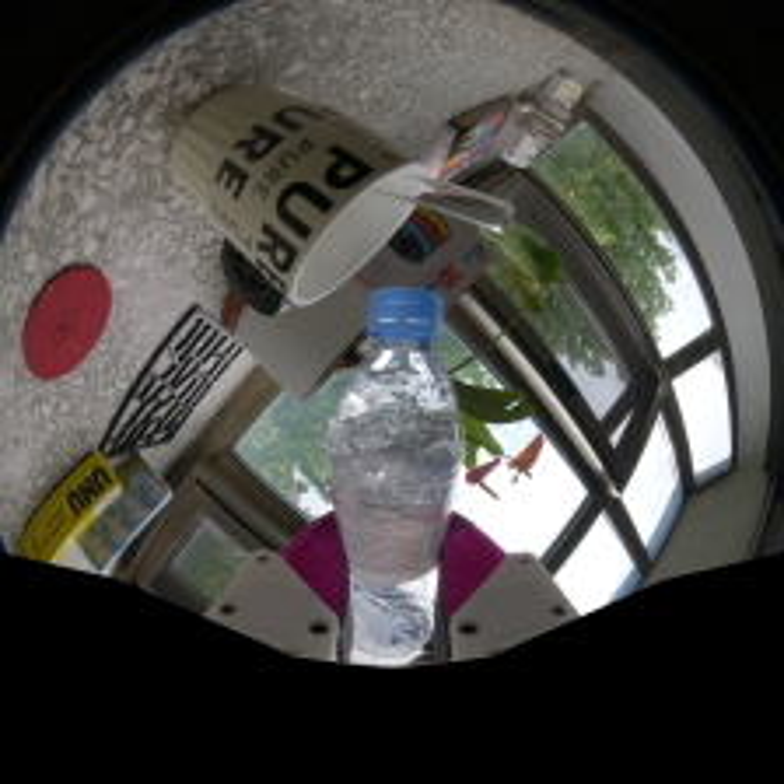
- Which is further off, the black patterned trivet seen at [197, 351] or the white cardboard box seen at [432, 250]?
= white cardboard box
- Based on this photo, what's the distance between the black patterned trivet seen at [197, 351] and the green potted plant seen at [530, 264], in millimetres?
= 508
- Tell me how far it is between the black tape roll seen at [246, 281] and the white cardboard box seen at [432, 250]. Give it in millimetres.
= 328
